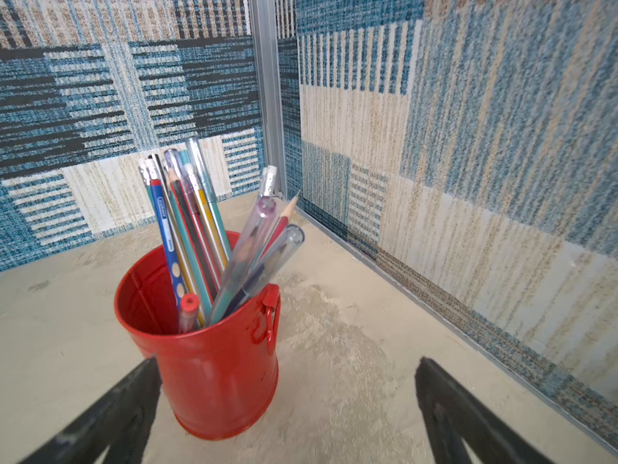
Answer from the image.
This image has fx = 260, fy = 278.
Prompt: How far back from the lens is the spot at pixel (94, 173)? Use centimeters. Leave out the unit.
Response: 39.7

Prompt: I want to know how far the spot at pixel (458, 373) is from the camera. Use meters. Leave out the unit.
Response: 0.240

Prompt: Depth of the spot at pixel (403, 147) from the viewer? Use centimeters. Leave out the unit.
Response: 30.3

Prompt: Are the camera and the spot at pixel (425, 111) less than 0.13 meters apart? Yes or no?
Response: No.

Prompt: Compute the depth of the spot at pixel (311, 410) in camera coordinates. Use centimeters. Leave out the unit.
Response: 21.6

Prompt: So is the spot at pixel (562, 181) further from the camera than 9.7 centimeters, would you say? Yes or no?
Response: Yes.

